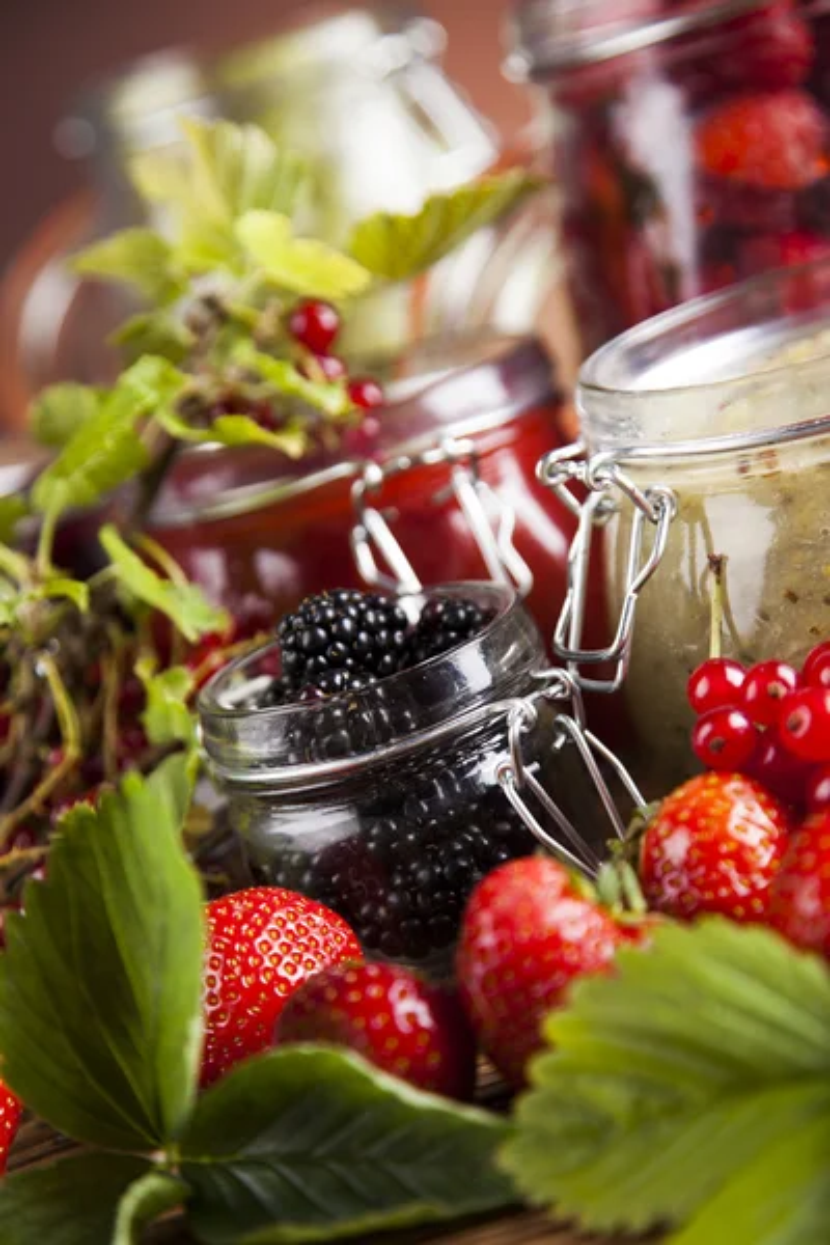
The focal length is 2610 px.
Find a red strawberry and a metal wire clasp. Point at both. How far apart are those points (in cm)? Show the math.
Red strawberry: pixel (526, 955), depth: about 42.3 cm
Metal wire clasp: pixel (579, 552), depth: about 51.8 cm
Offset across the image: about 6.9 cm
Depth offset = 51.8 - 42.3 = 9.5 cm
Total distance = sqrt(offset across the image^2 + depth offset^2) = sqrt(6.9^2 + 9.5^2) = 11.7 cm
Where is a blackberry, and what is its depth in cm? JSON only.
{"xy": [343, 638], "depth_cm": 51.1}
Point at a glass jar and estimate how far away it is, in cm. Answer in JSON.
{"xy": [411, 486], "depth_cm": 60.9}
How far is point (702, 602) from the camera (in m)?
0.508
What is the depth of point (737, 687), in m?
0.478
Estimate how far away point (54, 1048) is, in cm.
44.4
